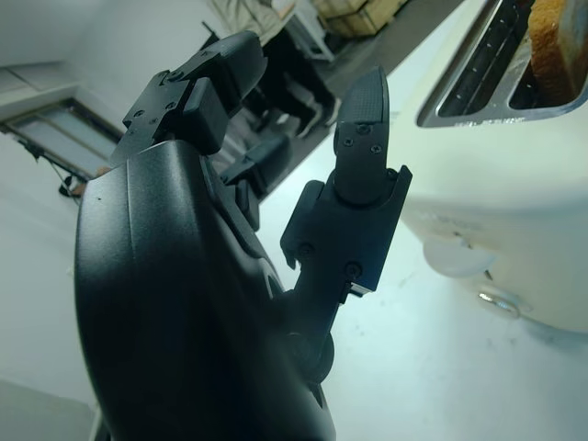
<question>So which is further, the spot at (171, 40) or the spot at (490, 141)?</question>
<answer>The spot at (171, 40).</answer>
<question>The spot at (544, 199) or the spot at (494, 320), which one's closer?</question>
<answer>The spot at (544, 199).</answer>
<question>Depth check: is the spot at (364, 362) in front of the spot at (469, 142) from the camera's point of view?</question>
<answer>No.</answer>
